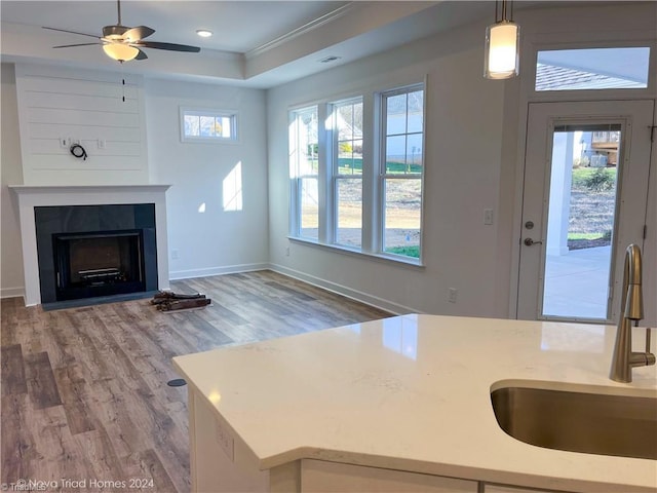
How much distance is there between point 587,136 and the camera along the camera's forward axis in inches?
143

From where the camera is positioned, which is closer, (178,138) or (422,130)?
(422,130)

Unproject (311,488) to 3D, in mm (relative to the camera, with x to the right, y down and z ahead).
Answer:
(-36, 513, 1018)

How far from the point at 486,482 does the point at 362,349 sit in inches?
24.3

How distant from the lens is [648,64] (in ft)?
11.3

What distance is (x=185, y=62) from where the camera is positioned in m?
5.84

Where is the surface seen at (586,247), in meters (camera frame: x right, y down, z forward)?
(2.01, 0.00, 3.73)

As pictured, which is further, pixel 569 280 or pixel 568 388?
pixel 569 280

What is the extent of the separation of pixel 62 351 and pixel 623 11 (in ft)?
16.5

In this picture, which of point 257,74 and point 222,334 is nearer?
point 222,334

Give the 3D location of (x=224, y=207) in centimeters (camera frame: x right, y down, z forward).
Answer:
(-150, -55, 690)

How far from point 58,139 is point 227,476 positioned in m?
5.57

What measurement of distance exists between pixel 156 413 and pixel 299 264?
3.86 m

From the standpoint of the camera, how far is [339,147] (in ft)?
19.0

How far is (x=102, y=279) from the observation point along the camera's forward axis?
19.2 feet

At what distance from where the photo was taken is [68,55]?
520 centimetres

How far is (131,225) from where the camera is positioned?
5859 millimetres

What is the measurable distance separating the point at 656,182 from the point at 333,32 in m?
3.04

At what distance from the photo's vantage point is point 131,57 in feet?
12.1

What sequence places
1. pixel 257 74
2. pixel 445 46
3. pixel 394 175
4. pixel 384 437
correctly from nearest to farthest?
pixel 384 437
pixel 445 46
pixel 394 175
pixel 257 74

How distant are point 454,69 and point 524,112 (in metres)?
0.76

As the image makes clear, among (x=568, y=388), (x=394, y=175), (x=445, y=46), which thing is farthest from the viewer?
(x=394, y=175)

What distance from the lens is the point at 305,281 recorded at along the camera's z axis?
256 inches
